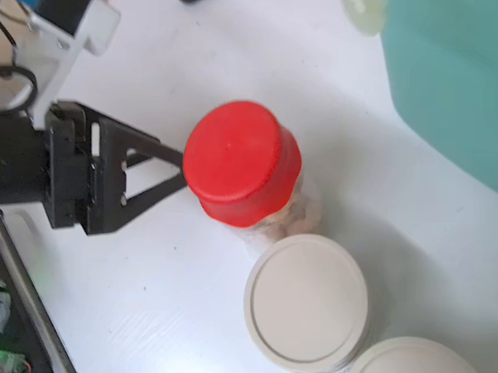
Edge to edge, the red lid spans 6.5 cm.
